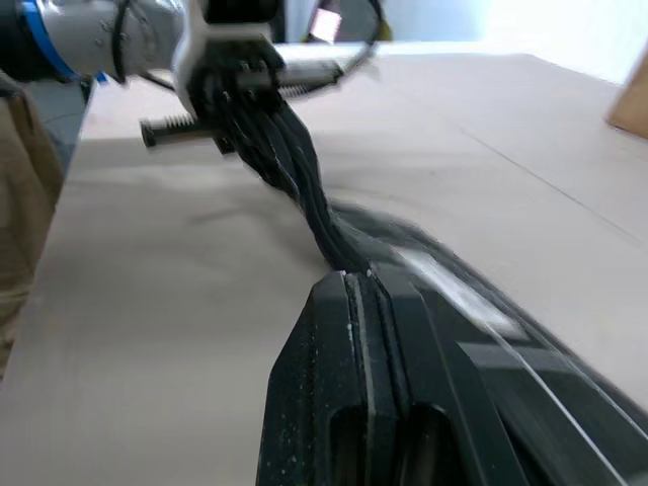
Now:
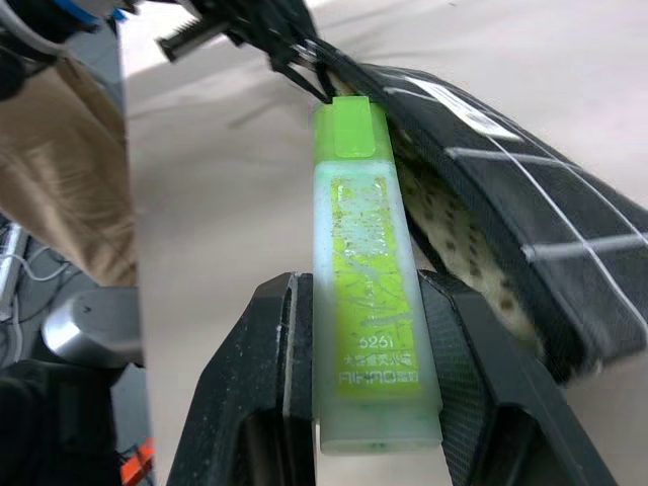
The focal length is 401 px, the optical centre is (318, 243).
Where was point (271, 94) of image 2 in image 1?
[242, 201]
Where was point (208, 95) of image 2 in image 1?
[171, 183]
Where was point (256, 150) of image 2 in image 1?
[212, 254]
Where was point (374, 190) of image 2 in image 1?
hidden
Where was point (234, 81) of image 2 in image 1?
[204, 177]
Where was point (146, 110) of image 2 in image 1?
[96, 180]
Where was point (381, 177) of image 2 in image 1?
hidden
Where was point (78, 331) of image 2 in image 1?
out of view
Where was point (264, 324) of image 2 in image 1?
on the gripper
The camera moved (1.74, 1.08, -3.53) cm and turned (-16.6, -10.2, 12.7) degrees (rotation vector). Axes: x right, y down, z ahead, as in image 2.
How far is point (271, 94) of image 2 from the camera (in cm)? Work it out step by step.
Match in image 1: (242, 201)
Lens distortion: small
With the camera's turn undone = (242, 201) rotated by (16.6, 10.2, -12.7) degrees = (290, 90)
Disparity in x = 290 - 271 = 19 px
Pixels from centre = 290 - 318 = -28 px
Depth = (focal length * move right - pixels from centre * move ahead) / disparity = (401 * 1.74 - (-28) * (-3.53)) / 19 = (697.74 - 98.84) / 19 = 598.9 / 19 = 31.5 cm
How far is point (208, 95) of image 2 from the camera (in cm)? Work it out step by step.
Match in image 1: (171, 183)
Lens distortion: small
With the camera's turn undone = (171, 183) rotated by (16.6, 10.2, -12.7) degrees = (217, 91)
Disparity in x = 217 - 208 = 9 px, too small to triangulate
Estimated depth: about 34.0 cm
